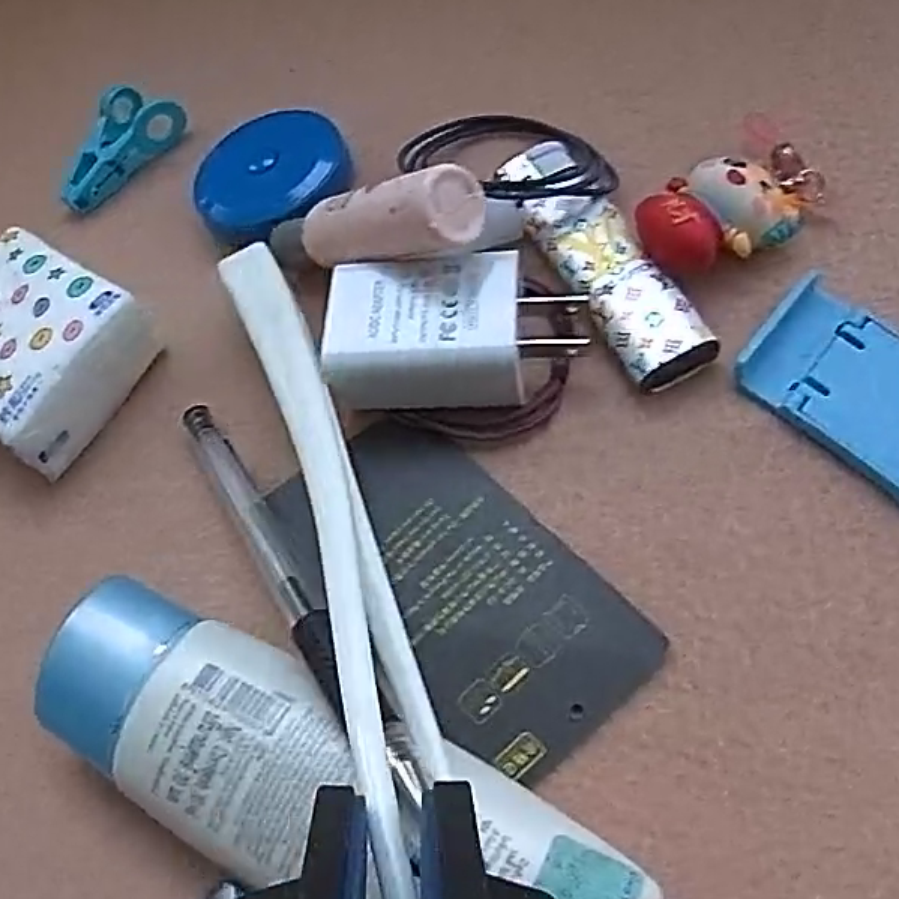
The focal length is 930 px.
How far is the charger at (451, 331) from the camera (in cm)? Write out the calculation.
Physical span: about 3.7 cm
Opposite edges: (448, 258), (455, 409)
Apparent span = sqrt((455 - 448)^2 + (409 - 258)^2) = 151 px
Distance from the camera = focal length * physical span / apparent span = 930 * 3.7 / 151 = 22.8 cm
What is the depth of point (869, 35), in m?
0.230
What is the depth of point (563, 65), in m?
0.259
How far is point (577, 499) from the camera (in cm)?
21.2
